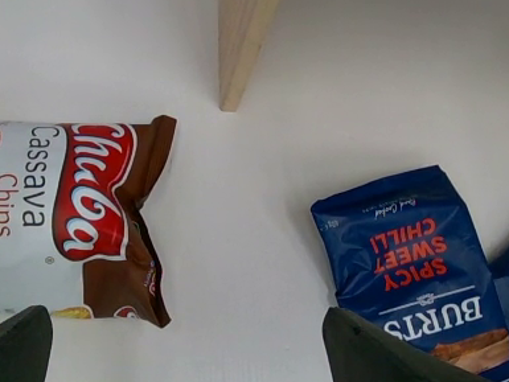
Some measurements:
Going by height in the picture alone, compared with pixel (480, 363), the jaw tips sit higher.
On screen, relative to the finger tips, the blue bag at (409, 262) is higher.
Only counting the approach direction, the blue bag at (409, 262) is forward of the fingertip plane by 7.0 inches.
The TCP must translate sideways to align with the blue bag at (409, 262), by 6.6 inches to the right.
